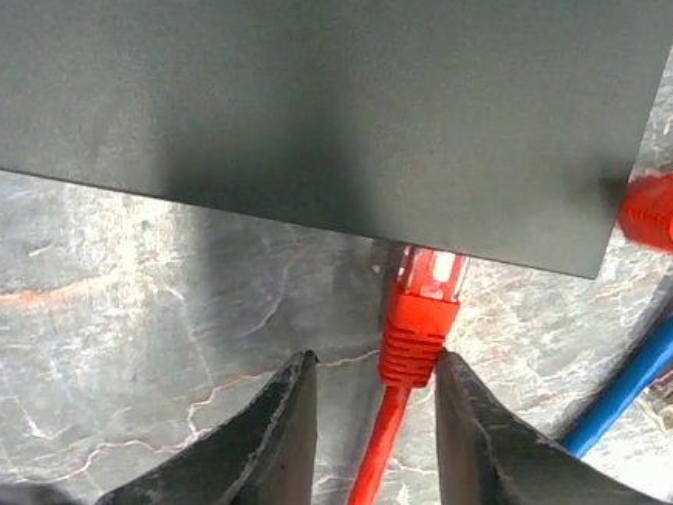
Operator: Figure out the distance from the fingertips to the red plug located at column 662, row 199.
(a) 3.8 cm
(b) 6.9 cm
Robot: (b) 6.9 cm
